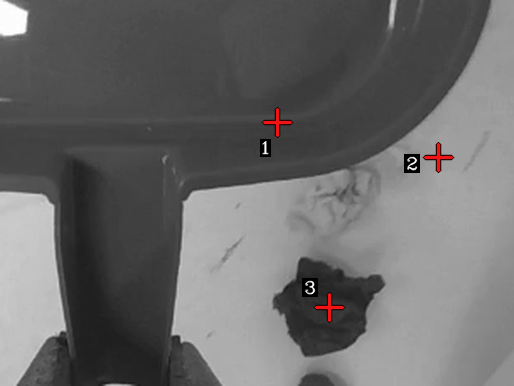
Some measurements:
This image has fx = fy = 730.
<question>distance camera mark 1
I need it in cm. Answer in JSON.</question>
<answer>{"value_cm": 13.8}</answer>
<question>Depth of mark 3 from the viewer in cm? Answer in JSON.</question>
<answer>{"value_cm": 35.0}</answer>
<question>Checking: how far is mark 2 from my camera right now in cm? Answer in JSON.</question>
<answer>{"value_cm": 39.5}</answer>
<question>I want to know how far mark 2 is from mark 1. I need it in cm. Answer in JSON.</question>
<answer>{"value_cm": 27.1}</answer>
